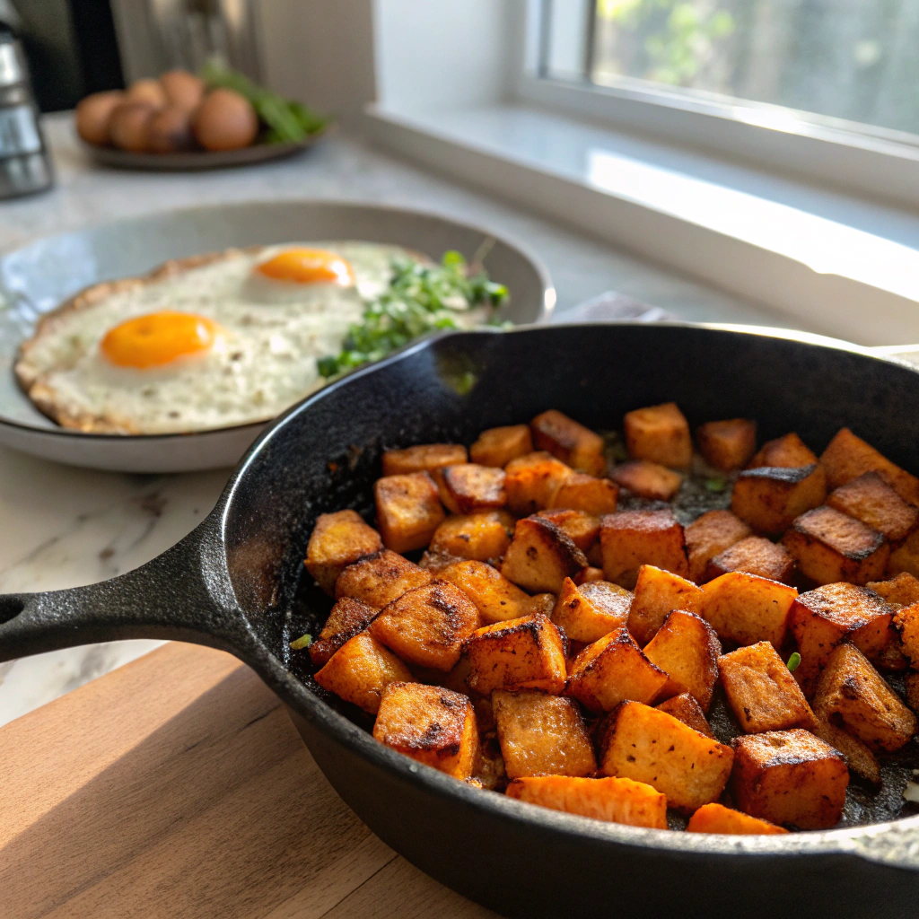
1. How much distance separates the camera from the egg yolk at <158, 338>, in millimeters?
Its depth is about 477 mm.
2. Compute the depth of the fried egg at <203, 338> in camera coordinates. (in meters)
Depth: 0.483 m.
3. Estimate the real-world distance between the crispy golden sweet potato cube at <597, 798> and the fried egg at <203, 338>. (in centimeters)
They're about 26.1 cm apart.
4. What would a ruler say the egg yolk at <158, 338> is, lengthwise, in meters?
Looks like 0.045 m.
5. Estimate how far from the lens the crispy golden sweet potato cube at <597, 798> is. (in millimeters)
It's about 293 mm away.
